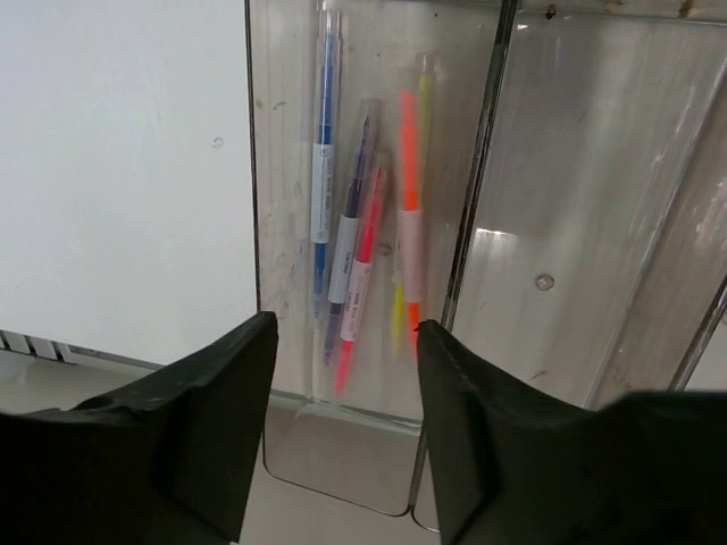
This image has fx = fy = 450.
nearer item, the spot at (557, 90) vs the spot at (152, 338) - The spot at (557, 90).
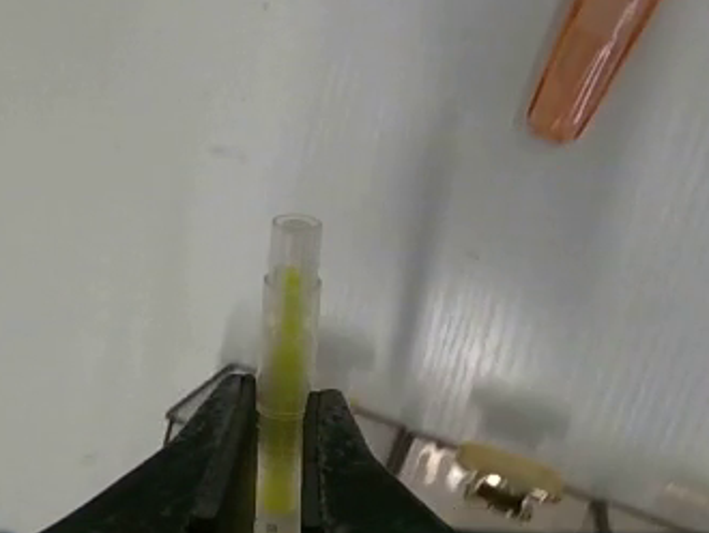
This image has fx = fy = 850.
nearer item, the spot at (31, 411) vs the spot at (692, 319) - The spot at (692, 319).
